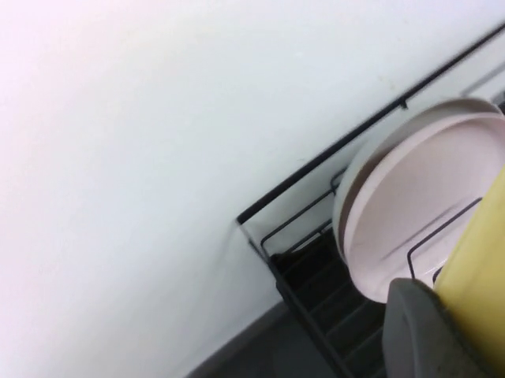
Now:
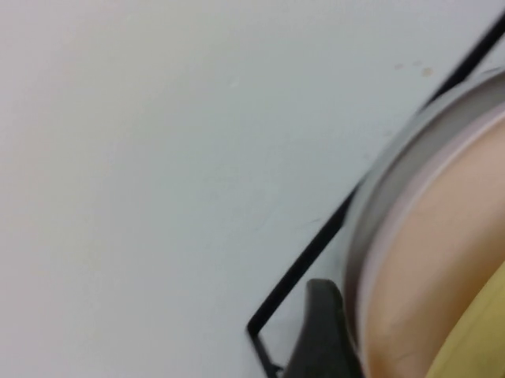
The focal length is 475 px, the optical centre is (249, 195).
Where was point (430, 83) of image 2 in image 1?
[399, 89]
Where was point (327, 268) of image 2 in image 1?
[292, 199]
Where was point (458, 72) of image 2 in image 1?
[415, 88]
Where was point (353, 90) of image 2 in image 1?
[357, 79]
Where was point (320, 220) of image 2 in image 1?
[304, 162]
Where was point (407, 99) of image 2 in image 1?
[383, 95]
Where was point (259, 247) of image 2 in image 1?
[261, 170]
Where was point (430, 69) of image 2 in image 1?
[402, 80]
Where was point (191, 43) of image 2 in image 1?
[281, 12]
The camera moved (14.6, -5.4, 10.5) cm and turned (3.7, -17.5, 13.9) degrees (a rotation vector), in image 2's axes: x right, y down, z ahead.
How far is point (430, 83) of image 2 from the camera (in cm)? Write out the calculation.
Match in image 1: (399, 89)
Lens distortion: small
Corrected for the turn = (399, 89) rotated by (-3.7, 17.5, -13.9) degrees = (543, 51)
Shift in x = 543 − 430 = 113 px
Pixels from centre = 543 − 249 = 294 px
Depth = (focal length × move right − pixels from centre × move ahead) / shift = (475 × 14.6 − 294 × 10.5) / 113 = (6935 − 3087) / 113 = 3848 / 113 = 34.1 cm
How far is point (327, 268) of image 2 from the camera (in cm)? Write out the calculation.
Match in image 1: (292, 199)
Lens distortion: small
Corrected for the turn = (292, 199) rotated by (-3.7, 17.5, -13.9) degrees = (450, 201)
Shift in x = 450 − 327 = 123 px
Pixels from centre = 450 − 249 = 201 px
Depth = (focal length × move right − pixels from centre × move ahead) / shift = (475 × 14.6 − 201 × 10.5) / 123 = (6935 − 2110.5) / 123 = 4824.5 / 123 = 39.2 cm
